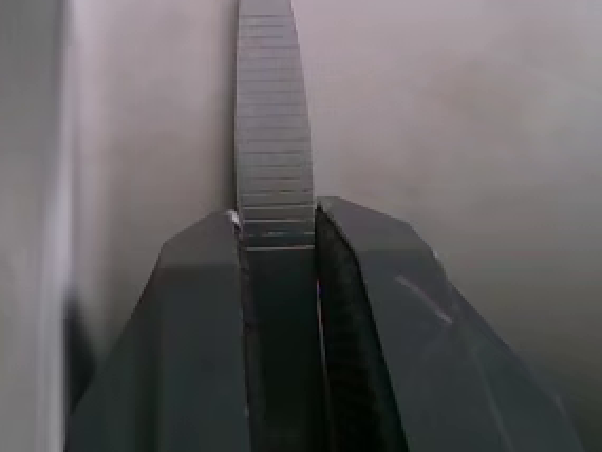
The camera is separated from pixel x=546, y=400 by 6.8 centimeters.
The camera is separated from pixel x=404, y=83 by 12.3 centimeters.
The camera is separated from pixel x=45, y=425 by 9.7 centimeters.
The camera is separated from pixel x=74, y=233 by 10.6 centimeters.
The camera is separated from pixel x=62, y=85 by 11.2 centimeters.
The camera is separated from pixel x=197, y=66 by 11.5 centimeters.
